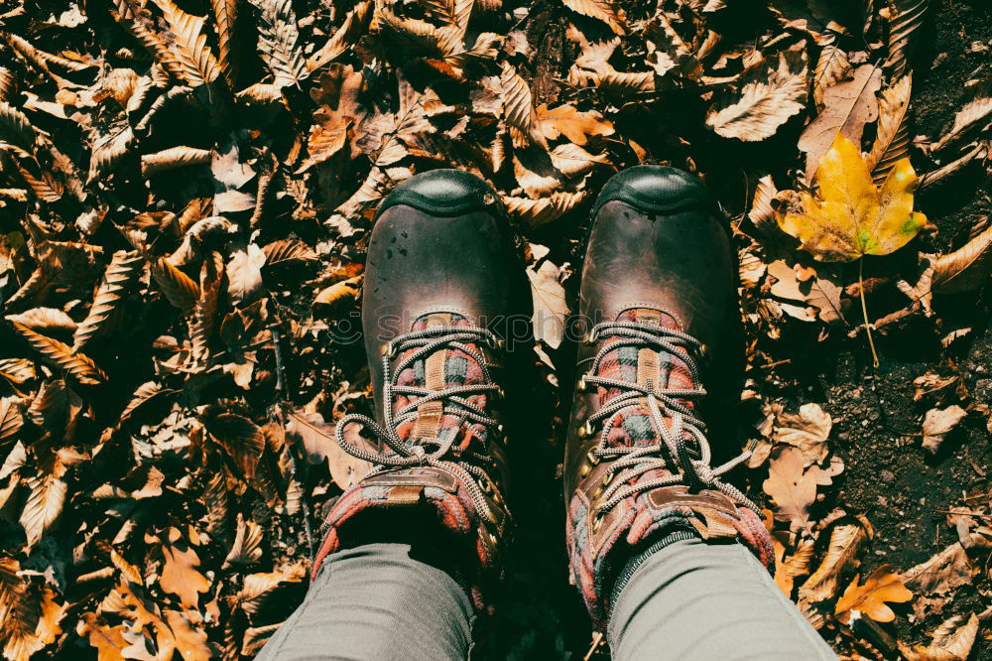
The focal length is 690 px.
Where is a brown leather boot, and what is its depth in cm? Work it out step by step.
Location: (648, 380)
Endpoints: (604, 622), (660, 166)
Size in the image = sqrt((660 - 604)**2 + (622 - 166)**2) = 459 px
Physical size ~ 31.1 cm
Depth = focal length * physical size / size in the image = 690 * 31.1 / 459 = 46.8 cm
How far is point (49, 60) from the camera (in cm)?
50.8
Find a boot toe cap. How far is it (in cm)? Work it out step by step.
Location: (443, 194)
Endpoints: (386, 197), (498, 196)
Size in the image = sqrt((498 - 386)**2 + (197 - 196)**2) = 112 px
Physical size ~ 7.9 cm
Depth = focal length * physical size / size in the image = 690 * 7.9 / 112 = 48.7 cm
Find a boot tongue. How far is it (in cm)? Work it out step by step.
Location: (641, 375)
Endpoints: (629, 446), (654, 309)
Size in the image = sqrt((654 - 629)**2 + (446 - 309)**2) = 139 px
Physical size ~ 9.4 cm
Depth = focal length * physical size / size in the image = 690 * 9.4 / 139 = 46.7 cm
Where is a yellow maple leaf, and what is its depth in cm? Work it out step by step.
Location: (854, 207)
Endpoints: (779, 225), (912, 194)
Size in the image = sqrt((912 - 779)**2 + (225 - 194)**2) = 137 px
Physical size ~ 8.8 cm
Depth = focal length * physical size / size in the image = 690 * 8.8 / 137 = 44.3 cm
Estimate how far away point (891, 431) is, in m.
0.48
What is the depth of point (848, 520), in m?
0.48
